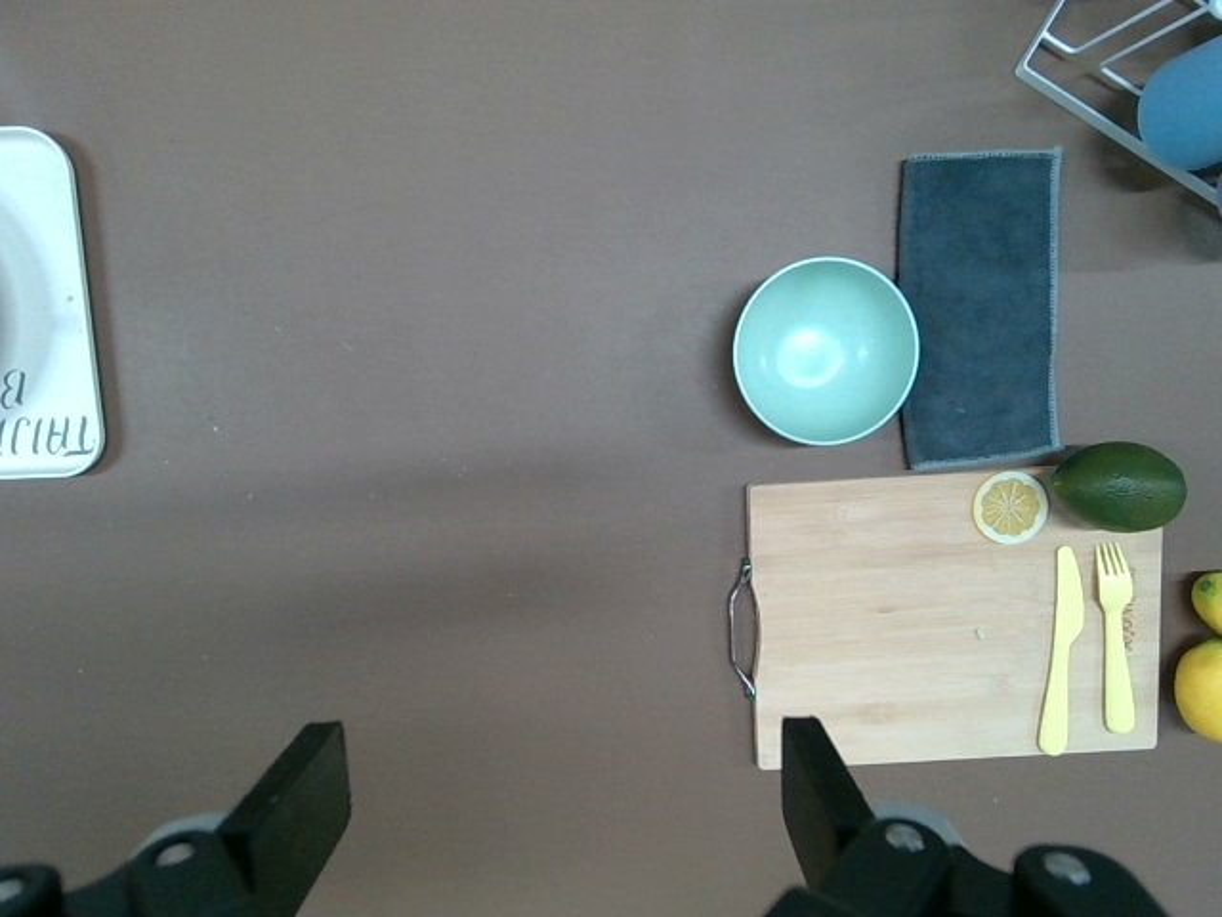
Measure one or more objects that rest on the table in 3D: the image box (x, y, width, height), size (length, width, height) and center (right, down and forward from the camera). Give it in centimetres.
mint green bowl: [733, 258, 185, 187], [13.2, 12.6, 4.2], [15.7, -8.0, 55.5] cm

